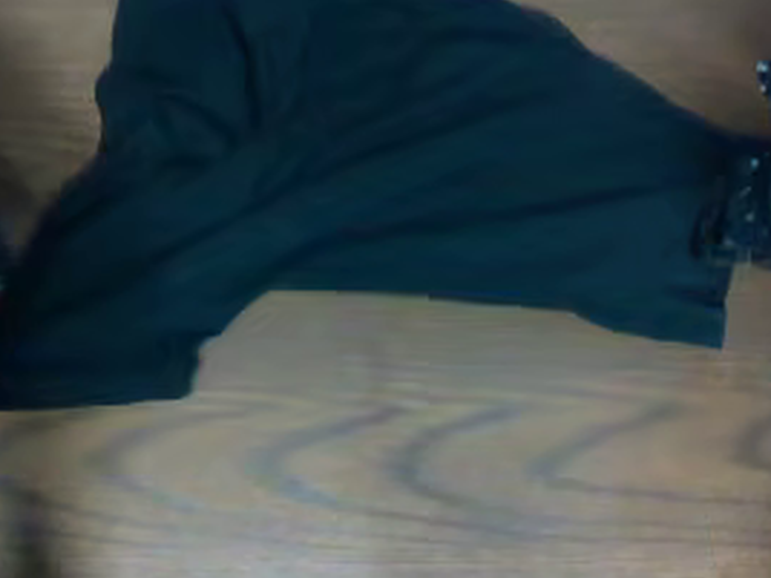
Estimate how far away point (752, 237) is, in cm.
71.2
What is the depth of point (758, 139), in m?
0.728
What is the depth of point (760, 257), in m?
0.730
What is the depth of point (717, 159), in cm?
74.4
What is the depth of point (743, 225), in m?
0.713
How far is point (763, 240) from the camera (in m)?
0.713
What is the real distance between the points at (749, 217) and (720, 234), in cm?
1.8
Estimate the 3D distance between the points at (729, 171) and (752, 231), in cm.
3.6
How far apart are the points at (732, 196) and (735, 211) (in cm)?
0.8
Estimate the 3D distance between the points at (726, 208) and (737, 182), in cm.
1.7
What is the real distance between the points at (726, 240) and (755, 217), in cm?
2.1
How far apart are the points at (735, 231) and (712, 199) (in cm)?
3.4
